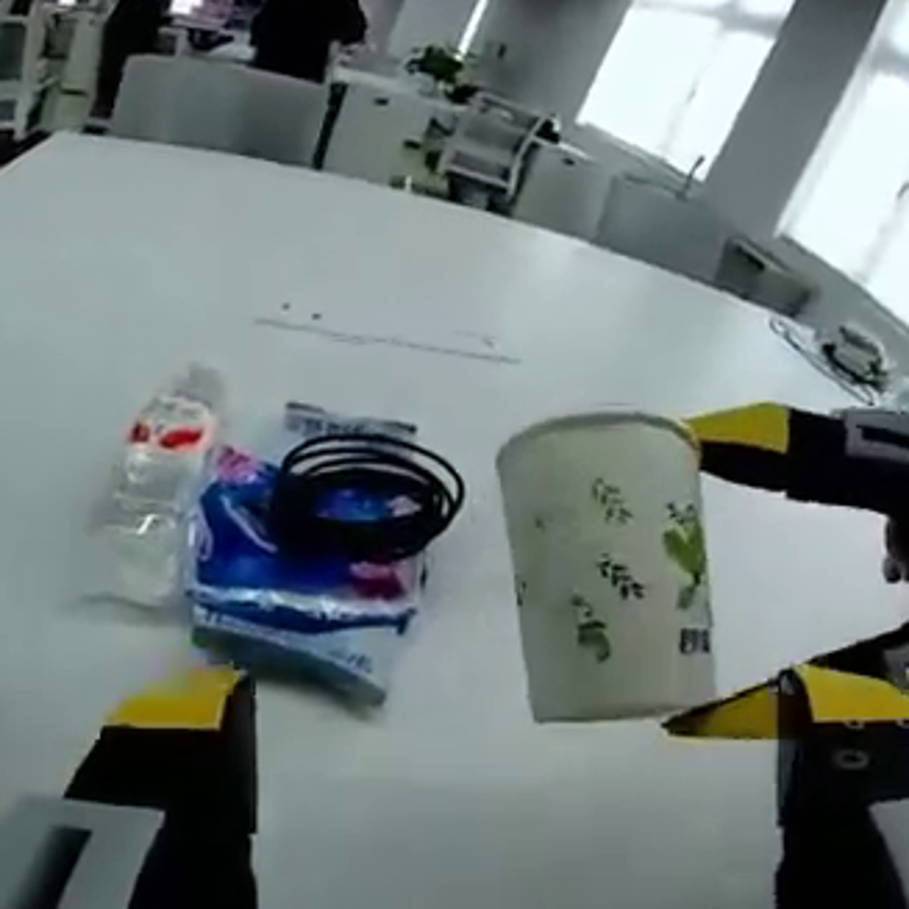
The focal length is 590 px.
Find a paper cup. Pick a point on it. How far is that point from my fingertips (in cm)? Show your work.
Where the fingertips would meet: at (505, 648), depth ≈ 12.4 cm
Paper cup: at (596, 485), depth ≈ 15.1 cm
Ahead = object depth - fingertip depth = 15.1 - 12.4 = 2.7 cm
Right of the fingertips ≈ 2.3 cm
Down from the fingertips ≈ -3.4 cm
Distance = √(ahead² + right² + down²) = √(2.7² + 2.3² + (-3.4)²) = 4.9 cm
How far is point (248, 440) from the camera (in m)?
0.385
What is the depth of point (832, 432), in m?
0.181
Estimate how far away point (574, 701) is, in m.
0.139
